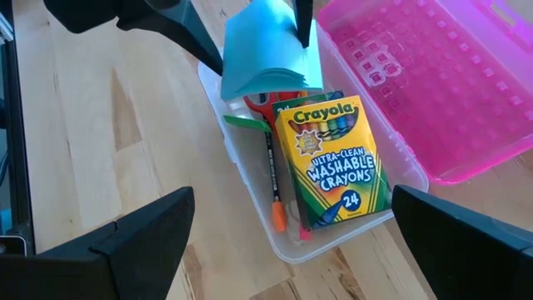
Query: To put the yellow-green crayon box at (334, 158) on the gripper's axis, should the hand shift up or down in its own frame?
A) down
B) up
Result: A) down
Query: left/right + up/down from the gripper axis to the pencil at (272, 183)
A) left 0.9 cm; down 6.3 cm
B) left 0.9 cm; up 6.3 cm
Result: A) left 0.9 cm; down 6.3 cm
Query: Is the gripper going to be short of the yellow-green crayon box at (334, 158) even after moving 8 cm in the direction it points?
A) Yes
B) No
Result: A) Yes
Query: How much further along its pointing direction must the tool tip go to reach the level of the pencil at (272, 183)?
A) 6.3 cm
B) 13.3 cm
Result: B) 13.3 cm
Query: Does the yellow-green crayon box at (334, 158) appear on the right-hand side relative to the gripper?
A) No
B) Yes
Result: B) Yes
